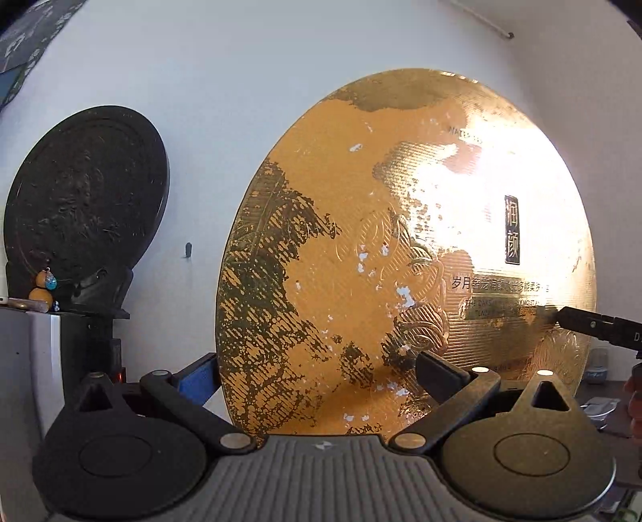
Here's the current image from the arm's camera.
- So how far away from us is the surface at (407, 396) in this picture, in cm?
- The depth is 13.5cm.
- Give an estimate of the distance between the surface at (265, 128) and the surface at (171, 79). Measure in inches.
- 10.7in
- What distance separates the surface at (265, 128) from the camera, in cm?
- 55.8cm, roughly.
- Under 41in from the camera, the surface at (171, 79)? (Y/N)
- Y.
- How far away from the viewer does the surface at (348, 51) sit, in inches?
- The camera is 25.0in from the surface at (348, 51).
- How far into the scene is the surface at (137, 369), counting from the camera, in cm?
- 44.5cm or so.
